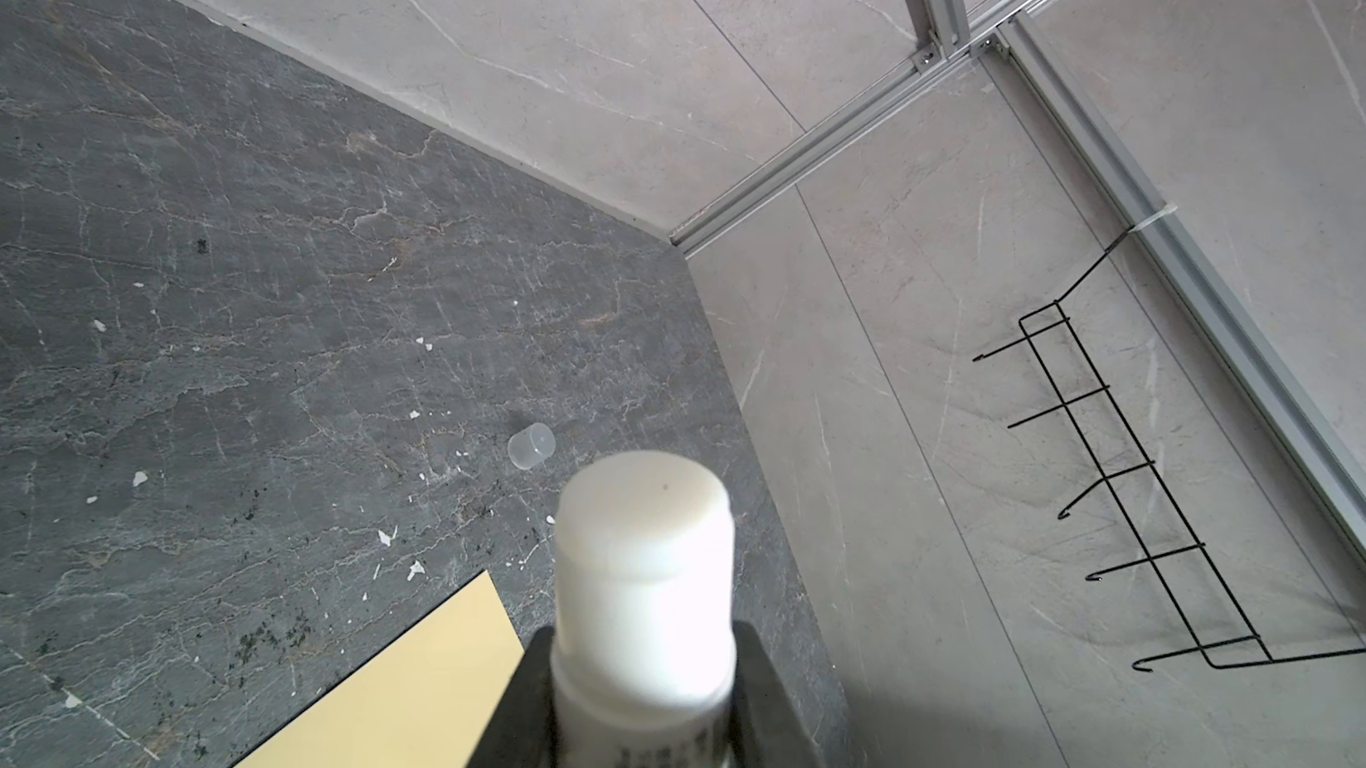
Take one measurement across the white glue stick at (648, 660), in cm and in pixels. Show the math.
Actual size ≈ 2.3 cm
Endpoints: (551, 660), (735, 660)
Size in pixels = 735 - 551 = 184 px
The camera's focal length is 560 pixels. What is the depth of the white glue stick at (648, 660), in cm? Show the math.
Distance from the camera = focal length × actual size / size in pixels = 560 × 2.3 / 184 = 7.0 cm
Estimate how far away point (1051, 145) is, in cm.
62.3
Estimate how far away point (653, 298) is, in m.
0.69
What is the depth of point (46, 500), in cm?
21.4
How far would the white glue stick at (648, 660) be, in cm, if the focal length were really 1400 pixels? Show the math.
Distance from the camera = focal length × actual size / size in pixels = 1400 × 2.3 / 184 = 17.5 cm
